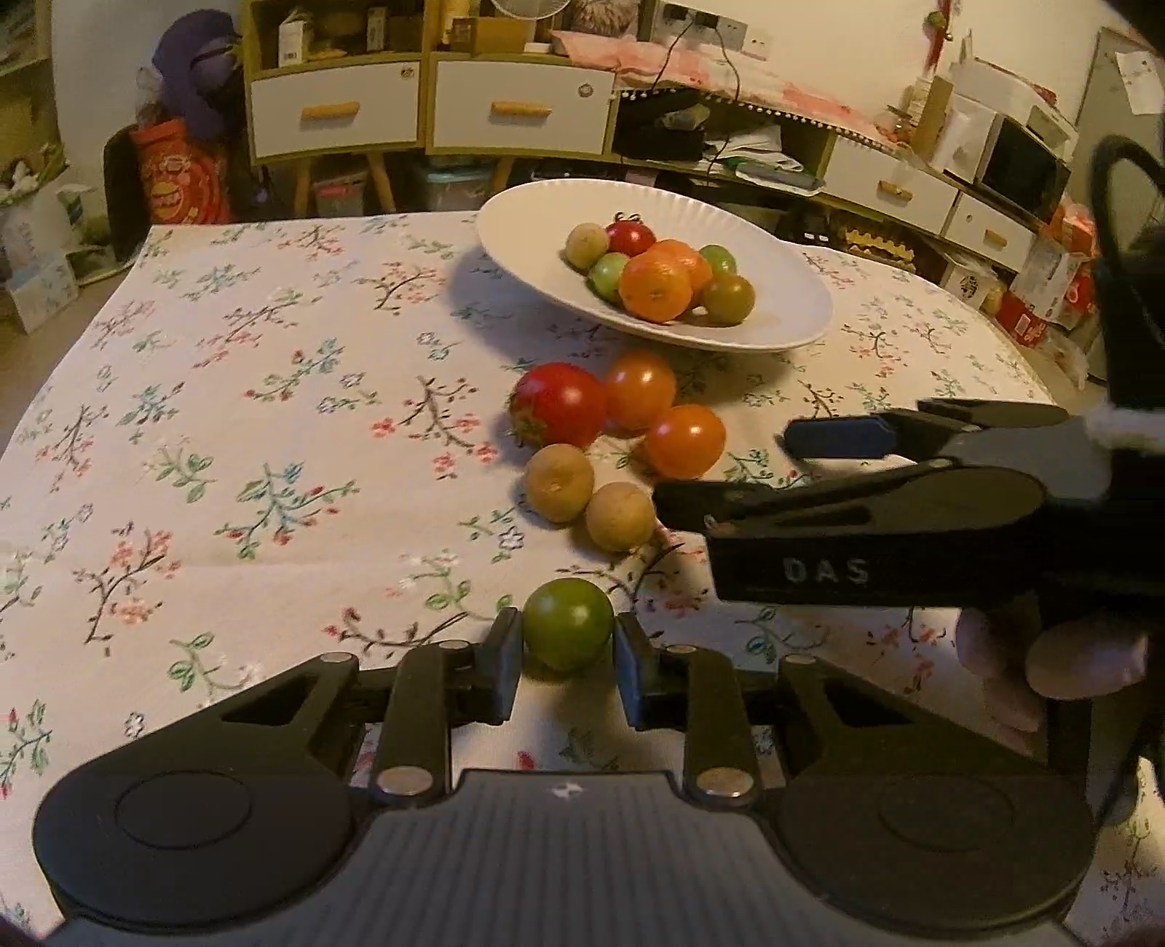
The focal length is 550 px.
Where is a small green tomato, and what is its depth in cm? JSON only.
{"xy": [569, 623], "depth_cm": 14.3}
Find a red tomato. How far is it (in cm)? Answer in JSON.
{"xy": [559, 405], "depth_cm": 20.0}
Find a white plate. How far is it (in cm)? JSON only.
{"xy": [765, 328], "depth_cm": 26.1}
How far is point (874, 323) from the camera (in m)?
0.34
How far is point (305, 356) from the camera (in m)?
0.24
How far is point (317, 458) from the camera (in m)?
0.20
